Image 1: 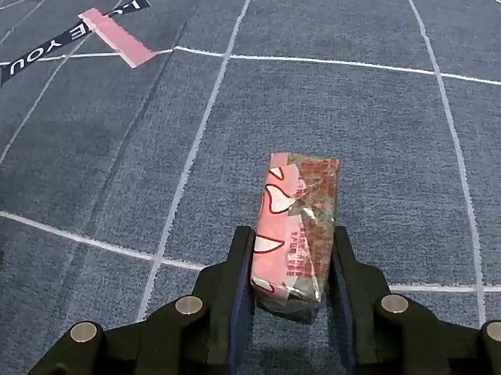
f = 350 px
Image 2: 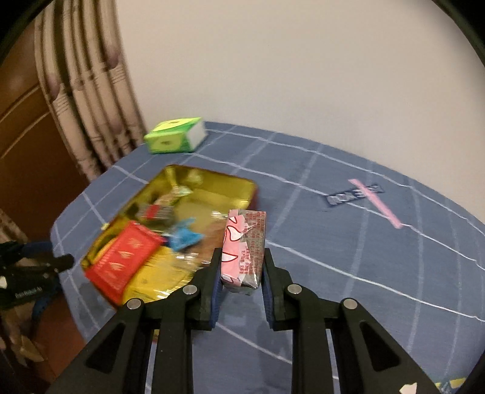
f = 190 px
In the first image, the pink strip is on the left.
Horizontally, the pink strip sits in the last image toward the right.
